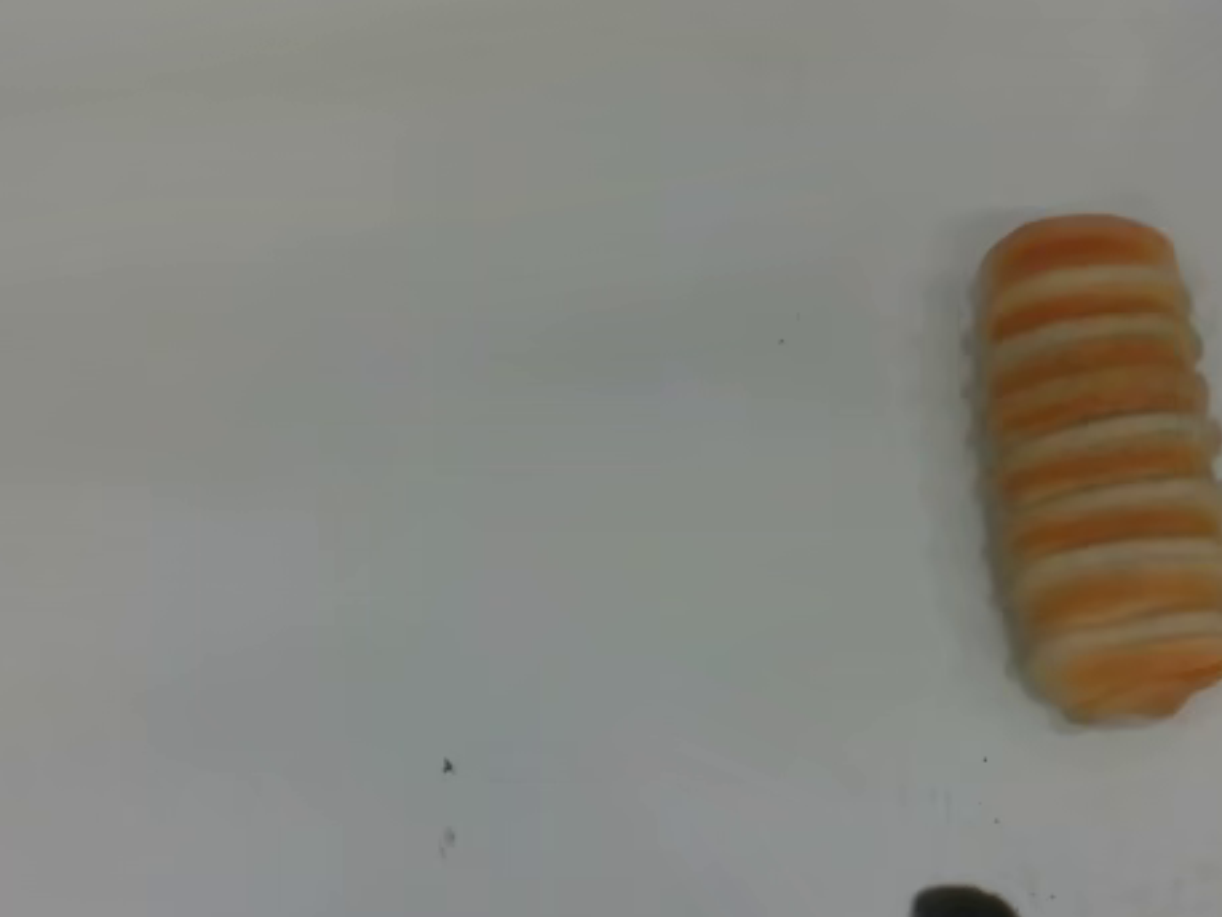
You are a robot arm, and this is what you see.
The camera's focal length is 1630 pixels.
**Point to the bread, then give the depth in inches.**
x=1108, y=463, 17.7 inches

